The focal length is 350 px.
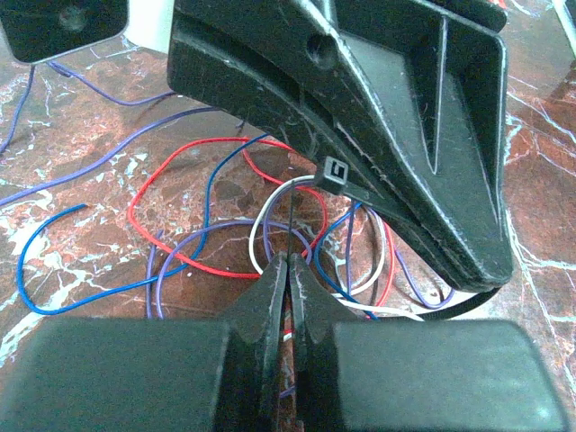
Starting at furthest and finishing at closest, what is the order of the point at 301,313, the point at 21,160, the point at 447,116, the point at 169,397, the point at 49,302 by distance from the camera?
the point at 21,160
the point at 49,302
the point at 447,116
the point at 301,313
the point at 169,397

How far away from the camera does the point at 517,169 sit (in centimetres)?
21.8

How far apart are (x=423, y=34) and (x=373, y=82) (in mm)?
26

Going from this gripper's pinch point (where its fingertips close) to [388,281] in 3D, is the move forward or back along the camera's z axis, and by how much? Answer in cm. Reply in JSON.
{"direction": "forward", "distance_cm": 2.0}

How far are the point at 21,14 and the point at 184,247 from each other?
10.5 centimetres

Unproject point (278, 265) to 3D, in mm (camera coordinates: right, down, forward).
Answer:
(-4, 18, 130)

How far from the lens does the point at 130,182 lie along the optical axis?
191 millimetres

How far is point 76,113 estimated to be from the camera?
21.7 centimetres

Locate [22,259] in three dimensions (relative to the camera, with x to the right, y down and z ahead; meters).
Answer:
(-0.123, 0.020, 0.161)

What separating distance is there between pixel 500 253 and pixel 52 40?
0.15m

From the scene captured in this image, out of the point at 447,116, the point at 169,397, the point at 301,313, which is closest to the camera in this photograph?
the point at 169,397

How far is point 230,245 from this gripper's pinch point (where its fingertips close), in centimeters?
3.3

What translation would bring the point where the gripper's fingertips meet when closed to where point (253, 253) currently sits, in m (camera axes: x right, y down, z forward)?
(-0.011, 0.000, 0.022)

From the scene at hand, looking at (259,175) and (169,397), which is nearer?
(169,397)

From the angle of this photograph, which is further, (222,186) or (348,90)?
(222,186)

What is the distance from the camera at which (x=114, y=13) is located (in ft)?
0.38

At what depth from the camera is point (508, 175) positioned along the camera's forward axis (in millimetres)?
214

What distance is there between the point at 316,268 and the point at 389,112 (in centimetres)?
8.9

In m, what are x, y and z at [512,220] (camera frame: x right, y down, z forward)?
(0.125, 0.002, 0.196)

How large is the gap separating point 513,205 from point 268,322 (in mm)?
185

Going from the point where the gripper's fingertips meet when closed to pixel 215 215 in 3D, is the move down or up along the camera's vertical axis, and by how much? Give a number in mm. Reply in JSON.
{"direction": "up", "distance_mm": 19}

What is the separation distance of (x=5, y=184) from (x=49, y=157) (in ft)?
0.08

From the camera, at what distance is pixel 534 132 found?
239mm

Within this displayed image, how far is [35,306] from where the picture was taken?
150 mm

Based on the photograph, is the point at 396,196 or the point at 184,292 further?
the point at 184,292

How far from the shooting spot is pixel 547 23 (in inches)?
12.84

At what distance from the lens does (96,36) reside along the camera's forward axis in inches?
4.57
